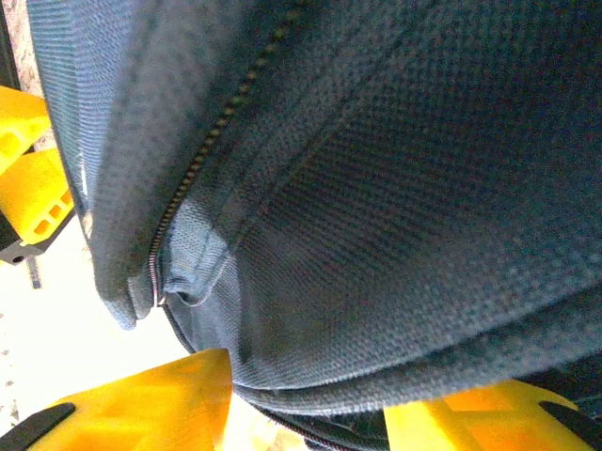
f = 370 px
> What's the distance from my viewpoint to the point at <154, 350>? Use millimeters.
It's about 317 millimeters away.
> What's the distance from my viewpoint to the point at <417, 213>? Use millimeters.
It's about 54 millimeters away.
> What's the distance from my viewpoint to the point at <257, 436>? Use millimeters.
It's about 250 millimeters away.
> What's the distance from my viewpoint to the point at <300, 330>? Use millimeters.
It's about 75 millimeters away.
